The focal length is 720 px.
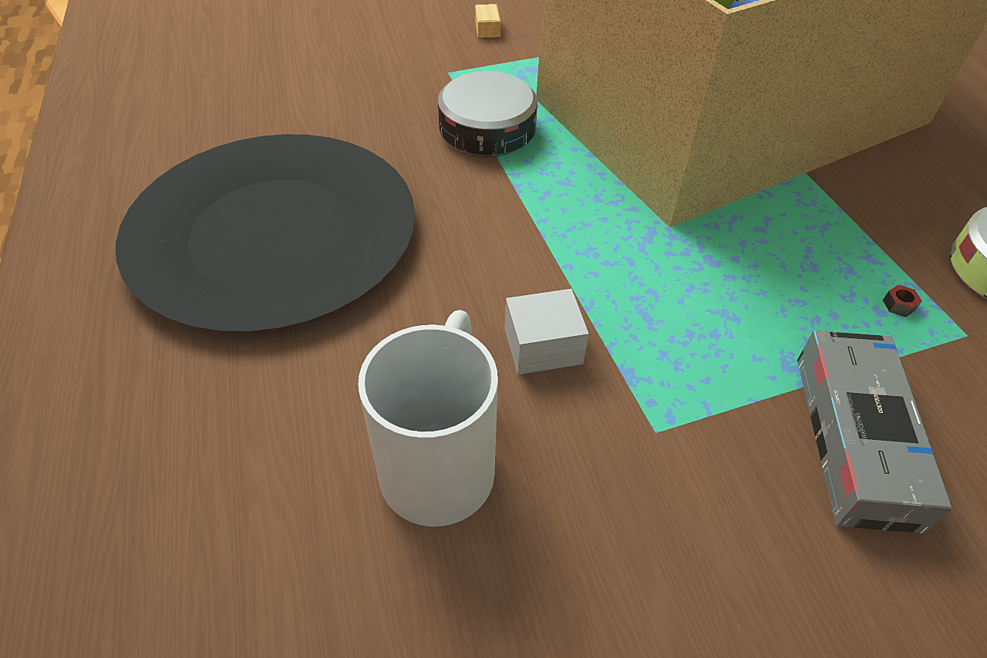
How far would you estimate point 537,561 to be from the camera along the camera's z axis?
38.8 centimetres

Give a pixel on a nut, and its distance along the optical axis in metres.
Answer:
(902, 300), 0.515 metres

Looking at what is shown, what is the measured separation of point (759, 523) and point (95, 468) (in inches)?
15.05

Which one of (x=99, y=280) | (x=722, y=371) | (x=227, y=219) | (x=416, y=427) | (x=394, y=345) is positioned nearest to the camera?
(x=394, y=345)

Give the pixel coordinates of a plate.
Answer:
(264, 233)

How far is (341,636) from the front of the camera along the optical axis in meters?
0.362

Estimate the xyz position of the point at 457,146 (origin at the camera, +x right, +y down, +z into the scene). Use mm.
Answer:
(-30, -155, 612)

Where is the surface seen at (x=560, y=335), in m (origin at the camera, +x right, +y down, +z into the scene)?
(0.042, 0.004, 0.449)

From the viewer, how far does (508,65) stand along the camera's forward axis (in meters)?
0.710

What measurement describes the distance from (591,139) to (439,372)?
0.306 m

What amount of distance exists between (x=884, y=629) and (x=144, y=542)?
39.1cm

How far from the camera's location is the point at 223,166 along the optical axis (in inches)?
22.98

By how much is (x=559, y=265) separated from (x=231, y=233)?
0.812ft

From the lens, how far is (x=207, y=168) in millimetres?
580

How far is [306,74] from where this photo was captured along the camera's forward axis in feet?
2.280

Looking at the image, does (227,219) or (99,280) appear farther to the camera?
(227,219)

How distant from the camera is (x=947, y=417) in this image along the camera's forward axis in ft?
1.482

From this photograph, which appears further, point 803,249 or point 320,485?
point 803,249

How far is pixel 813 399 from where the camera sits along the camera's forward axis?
446 mm
